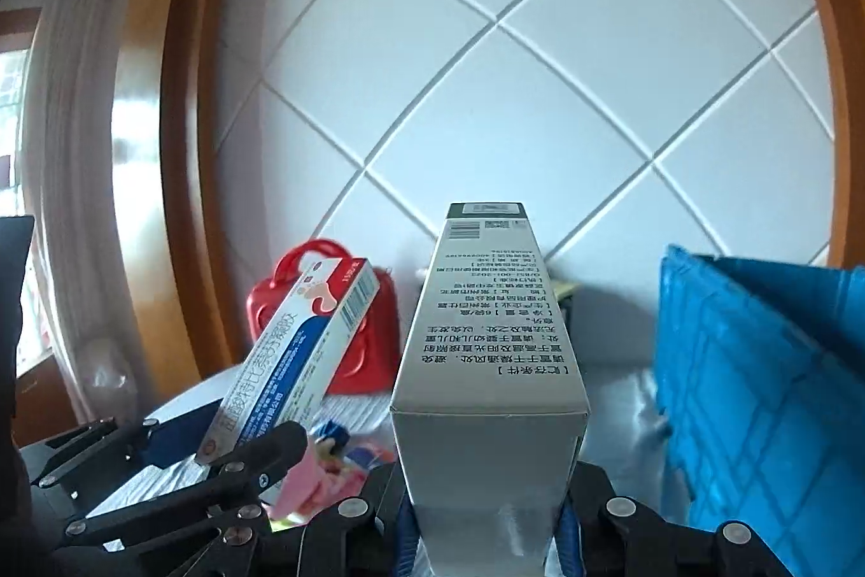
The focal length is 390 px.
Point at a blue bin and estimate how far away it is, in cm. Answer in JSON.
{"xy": [783, 370], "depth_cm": 20.7}
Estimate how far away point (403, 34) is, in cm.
64.9
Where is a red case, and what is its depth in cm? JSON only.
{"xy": [369, 365], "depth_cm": 70.5}
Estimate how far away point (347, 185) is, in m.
0.793
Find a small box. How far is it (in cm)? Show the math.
Location: (489, 399)
Opposite edges: (400, 367), (586, 419)
Apparent size = sqrt((586 - 400)^2 + (419 - 367)^2) = 193 px
Physical size: about 3.6 cm
Distance = focal length * physical size / apparent size = 390 * 3.6 / 193 = 7.3 cm
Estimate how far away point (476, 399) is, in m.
0.067
